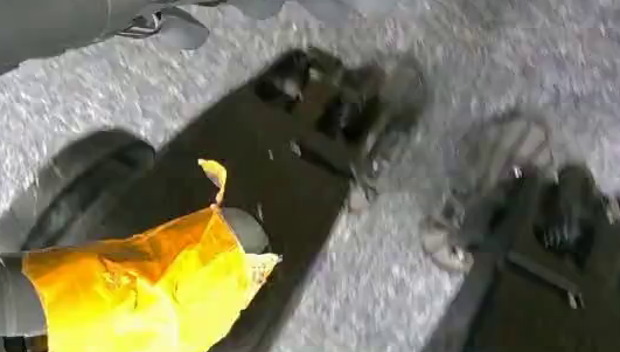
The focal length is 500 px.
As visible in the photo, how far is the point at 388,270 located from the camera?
722 mm

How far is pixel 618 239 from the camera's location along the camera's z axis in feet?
0.865

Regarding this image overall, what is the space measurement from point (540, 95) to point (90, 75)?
0.655m

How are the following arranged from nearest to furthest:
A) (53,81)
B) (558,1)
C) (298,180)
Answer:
1. (298,180)
2. (558,1)
3. (53,81)

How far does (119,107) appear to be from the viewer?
79.7cm

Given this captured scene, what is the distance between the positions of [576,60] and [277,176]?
478mm

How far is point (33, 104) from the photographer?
0.823 meters

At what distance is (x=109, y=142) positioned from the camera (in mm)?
240

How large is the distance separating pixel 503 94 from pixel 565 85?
0.215 ft

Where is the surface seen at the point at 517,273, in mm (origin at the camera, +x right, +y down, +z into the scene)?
(95, 44, 242)

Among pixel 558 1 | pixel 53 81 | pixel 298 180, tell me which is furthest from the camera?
pixel 53 81

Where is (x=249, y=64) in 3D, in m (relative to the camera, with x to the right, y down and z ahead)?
(-0.089, -0.161, 0.713)

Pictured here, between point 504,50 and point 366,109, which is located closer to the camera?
point 366,109

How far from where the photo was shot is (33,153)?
0.856m

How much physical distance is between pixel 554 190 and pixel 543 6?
37.2 centimetres

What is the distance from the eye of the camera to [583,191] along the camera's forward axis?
0.933 ft

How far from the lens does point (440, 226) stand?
669mm

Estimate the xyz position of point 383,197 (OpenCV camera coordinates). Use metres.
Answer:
(0.098, 0.027, 0.695)

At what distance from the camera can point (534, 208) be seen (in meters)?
0.277

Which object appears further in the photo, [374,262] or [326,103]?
[374,262]

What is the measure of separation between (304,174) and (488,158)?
0.440 meters

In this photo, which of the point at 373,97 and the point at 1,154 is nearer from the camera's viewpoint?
the point at 373,97

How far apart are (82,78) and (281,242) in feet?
2.279
